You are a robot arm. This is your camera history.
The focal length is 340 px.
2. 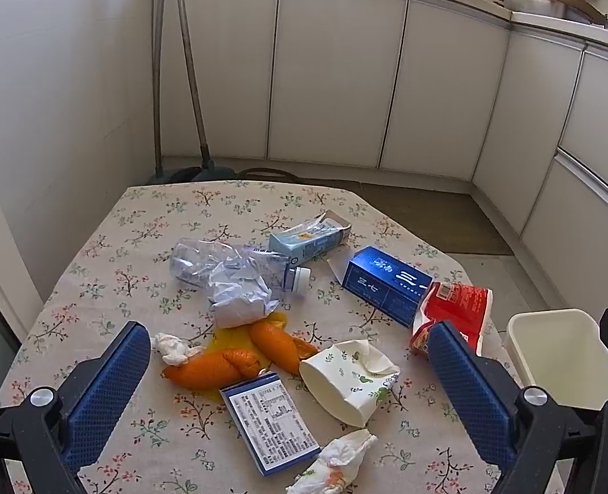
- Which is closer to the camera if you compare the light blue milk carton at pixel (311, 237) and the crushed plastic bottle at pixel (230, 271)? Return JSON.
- {"result": "crushed plastic bottle"}
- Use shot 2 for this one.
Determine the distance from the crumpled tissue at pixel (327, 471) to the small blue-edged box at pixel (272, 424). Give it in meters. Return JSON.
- {"result_m": 0.067}
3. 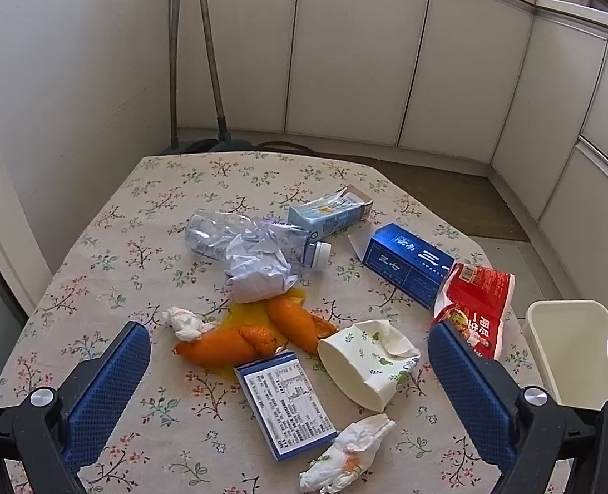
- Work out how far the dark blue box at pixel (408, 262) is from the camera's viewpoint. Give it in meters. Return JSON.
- {"result_m": 0.399}
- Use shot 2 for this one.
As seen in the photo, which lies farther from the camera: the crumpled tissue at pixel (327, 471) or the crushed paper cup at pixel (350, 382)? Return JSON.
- {"result": "crushed paper cup"}
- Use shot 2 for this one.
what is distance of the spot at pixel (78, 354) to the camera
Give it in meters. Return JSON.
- {"result_m": 0.315}
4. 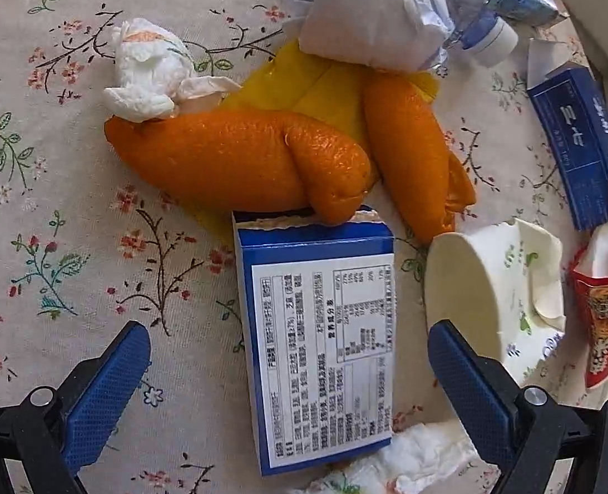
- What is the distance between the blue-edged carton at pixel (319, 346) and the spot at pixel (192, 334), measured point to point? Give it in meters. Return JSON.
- {"result_m": 0.049}
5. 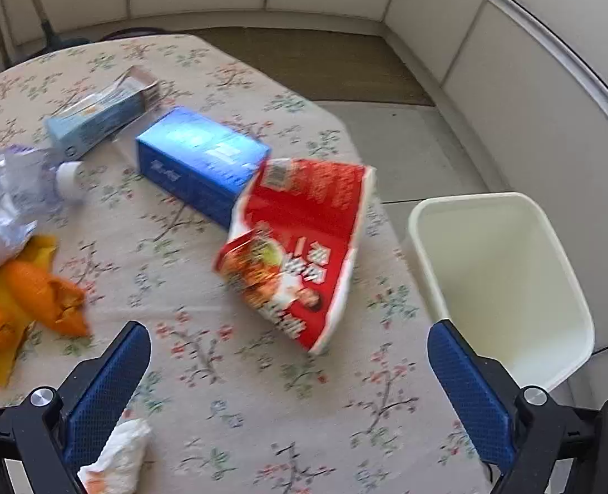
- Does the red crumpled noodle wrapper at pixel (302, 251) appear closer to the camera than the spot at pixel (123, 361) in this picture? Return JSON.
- {"result": false}
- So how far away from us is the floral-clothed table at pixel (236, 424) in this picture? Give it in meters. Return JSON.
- {"result_m": 0.203}
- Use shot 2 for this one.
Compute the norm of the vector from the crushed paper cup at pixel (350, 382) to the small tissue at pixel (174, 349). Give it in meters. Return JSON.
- {"result_m": 0.173}
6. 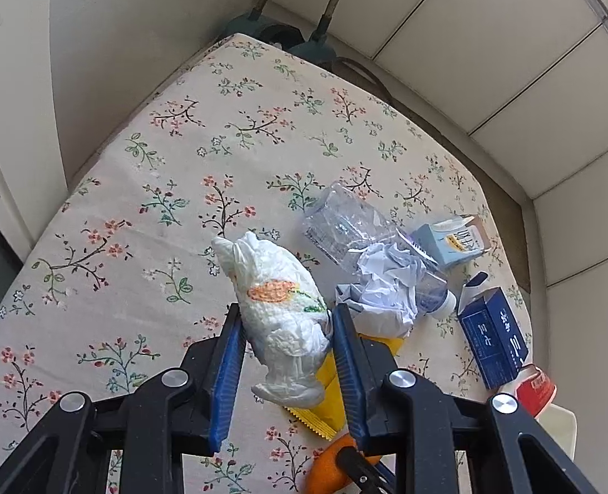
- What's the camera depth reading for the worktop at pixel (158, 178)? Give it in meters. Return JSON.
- {"result_m": 0.262}
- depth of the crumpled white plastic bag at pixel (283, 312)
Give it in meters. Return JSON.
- {"result_m": 0.109}
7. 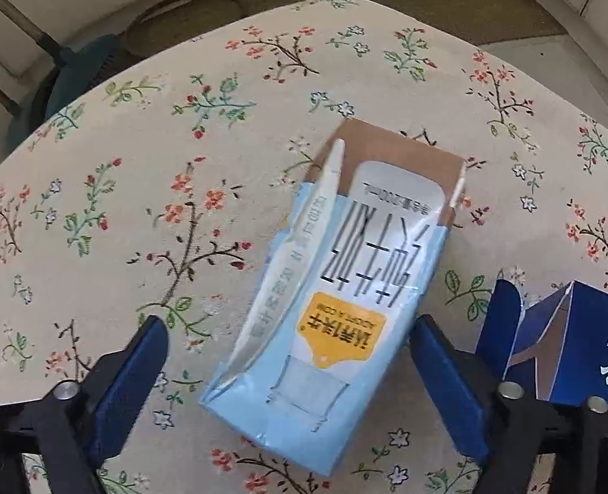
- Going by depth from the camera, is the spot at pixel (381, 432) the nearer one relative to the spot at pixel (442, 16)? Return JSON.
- {"result": true}
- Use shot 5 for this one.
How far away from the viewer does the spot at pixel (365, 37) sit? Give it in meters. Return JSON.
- {"result_m": 1.005}
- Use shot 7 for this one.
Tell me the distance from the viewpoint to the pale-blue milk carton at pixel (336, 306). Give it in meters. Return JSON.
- {"result_m": 0.110}
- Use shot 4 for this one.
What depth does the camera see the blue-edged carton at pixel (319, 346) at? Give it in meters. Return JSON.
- {"result_m": 0.116}
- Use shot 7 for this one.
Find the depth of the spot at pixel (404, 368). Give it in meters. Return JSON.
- {"result_m": 0.131}
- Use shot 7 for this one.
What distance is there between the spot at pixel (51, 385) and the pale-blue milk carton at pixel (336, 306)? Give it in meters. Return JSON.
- {"result_m": 0.153}
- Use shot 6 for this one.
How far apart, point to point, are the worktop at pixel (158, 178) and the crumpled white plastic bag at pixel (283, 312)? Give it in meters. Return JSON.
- {"result_m": 0.206}
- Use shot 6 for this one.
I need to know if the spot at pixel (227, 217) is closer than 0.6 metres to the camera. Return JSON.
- {"result": true}
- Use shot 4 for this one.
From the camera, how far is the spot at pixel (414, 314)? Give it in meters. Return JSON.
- {"result_m": 0.152}
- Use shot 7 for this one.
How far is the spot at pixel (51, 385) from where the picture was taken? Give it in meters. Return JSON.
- {"result_m": 0.133}
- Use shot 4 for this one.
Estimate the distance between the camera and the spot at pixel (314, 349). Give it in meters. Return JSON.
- {"result_m": 0.116}
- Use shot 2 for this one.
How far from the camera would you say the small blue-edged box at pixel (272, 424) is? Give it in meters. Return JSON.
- {"result_m": 0.278}
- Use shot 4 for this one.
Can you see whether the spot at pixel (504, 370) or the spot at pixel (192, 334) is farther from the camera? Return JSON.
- {"result": "spot at pixel (192, 334)"}
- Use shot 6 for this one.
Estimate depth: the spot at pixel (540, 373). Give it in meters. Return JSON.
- {"result_m": 0.315}
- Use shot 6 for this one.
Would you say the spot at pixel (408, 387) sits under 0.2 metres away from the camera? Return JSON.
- {"result": true}
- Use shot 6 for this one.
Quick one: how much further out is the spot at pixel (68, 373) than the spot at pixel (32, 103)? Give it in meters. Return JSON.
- {"result_m": 0.041}
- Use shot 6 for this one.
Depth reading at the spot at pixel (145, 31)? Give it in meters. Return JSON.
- {"result_m": 0.400}
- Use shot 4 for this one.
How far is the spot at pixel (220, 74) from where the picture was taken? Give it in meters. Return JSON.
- {"result_m": 0.131}
